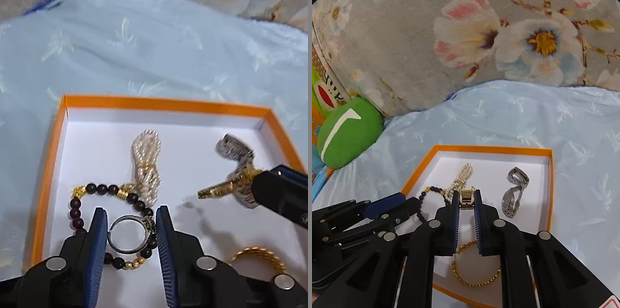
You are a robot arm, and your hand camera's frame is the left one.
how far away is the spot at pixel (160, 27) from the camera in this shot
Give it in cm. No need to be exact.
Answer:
~30 cm
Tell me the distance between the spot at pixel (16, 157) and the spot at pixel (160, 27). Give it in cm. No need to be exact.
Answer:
~23 cm
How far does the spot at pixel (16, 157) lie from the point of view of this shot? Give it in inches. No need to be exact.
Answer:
~8 in
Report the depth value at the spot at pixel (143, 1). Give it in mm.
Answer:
~318 mm
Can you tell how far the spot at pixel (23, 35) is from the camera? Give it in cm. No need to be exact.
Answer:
~28 cm
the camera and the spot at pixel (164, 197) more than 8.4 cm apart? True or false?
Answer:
true
